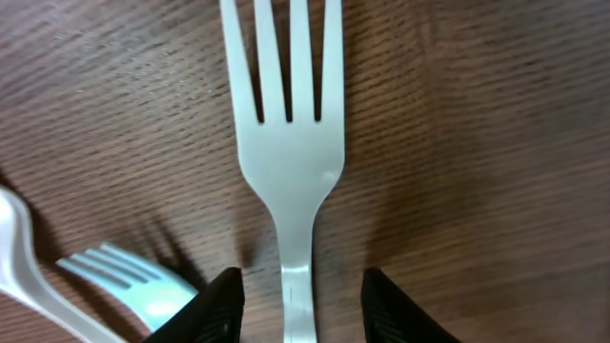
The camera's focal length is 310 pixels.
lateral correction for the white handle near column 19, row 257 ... 8.8 centimetres to the left.
